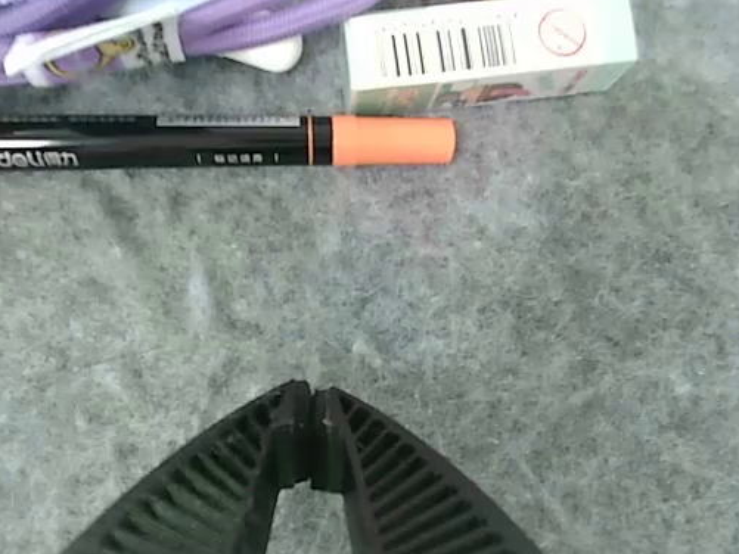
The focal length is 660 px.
Q: What's the actual width across the white eraser box (m)? A rough figure will do.
A: 0.02
Q: I need the length of the white eraser box. Use m. A rough figure will do.
A: 0.06
